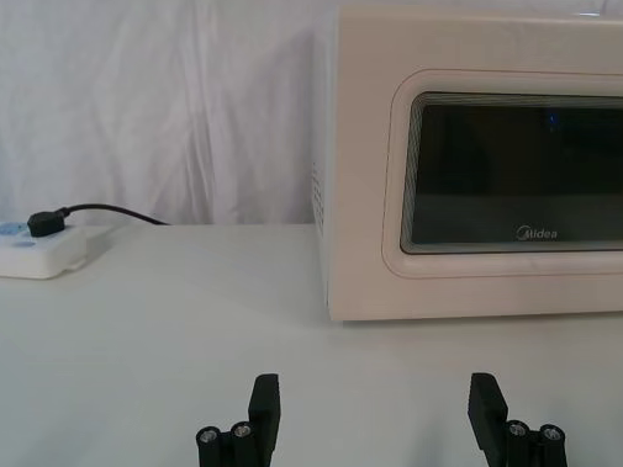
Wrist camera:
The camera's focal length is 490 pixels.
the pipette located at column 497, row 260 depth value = No pipette in this image.
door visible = Yes.
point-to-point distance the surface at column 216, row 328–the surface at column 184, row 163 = 31.1 centimetres.
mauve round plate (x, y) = Can't see any mauve round plate.
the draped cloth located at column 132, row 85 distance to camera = 62.2 centimetres.
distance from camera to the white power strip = 49.6 centimetres.
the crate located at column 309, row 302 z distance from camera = Not in view.
